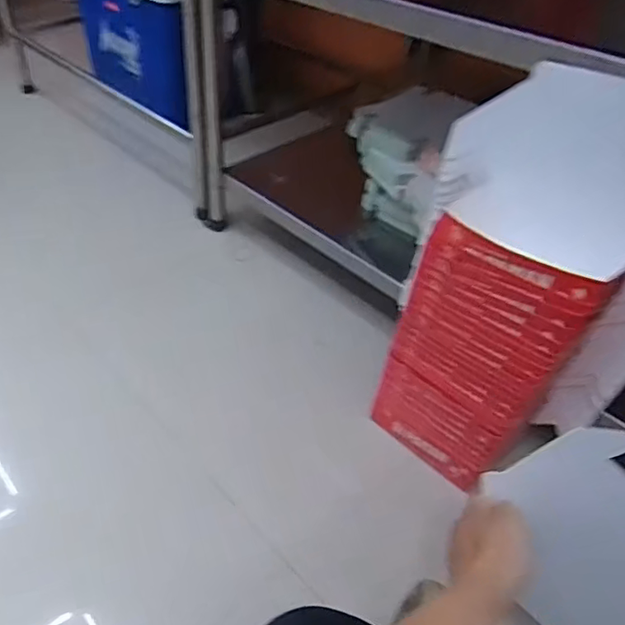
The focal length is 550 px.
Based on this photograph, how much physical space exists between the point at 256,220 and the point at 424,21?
0.453 meters

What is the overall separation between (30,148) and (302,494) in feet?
4.902

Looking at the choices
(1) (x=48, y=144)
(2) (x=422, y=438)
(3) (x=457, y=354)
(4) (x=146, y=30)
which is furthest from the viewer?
(1) (x=48, y=144)

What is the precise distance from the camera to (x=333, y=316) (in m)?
1.087

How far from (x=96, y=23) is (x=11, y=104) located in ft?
1.466

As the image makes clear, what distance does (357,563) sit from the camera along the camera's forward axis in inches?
41.35

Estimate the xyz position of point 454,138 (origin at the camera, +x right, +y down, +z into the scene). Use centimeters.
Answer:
(16.5, -20.5, 72.5)

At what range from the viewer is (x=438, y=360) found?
70.3cm

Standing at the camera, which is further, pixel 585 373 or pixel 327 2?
pixel 327 2

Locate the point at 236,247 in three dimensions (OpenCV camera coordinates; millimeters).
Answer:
(-175, -138, 1223)

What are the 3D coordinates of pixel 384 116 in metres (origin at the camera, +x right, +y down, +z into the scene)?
(0.109, -0.314, 0.969)

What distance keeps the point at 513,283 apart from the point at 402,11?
598mm

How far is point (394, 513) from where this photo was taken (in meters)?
1.011

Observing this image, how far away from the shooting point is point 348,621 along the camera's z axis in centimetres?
45.3

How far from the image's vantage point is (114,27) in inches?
61.12

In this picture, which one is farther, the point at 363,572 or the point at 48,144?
the point at 48,144

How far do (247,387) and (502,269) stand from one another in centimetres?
75.4

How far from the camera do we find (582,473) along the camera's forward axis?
1.754 feet

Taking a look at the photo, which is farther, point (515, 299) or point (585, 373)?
point (585, 373)

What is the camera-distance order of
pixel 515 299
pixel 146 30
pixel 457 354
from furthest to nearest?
pixel 146 30, pixel 457 354, pixel 515 299

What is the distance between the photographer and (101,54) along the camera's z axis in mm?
1606

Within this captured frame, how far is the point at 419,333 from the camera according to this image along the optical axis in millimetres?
709

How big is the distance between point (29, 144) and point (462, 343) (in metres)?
1.716
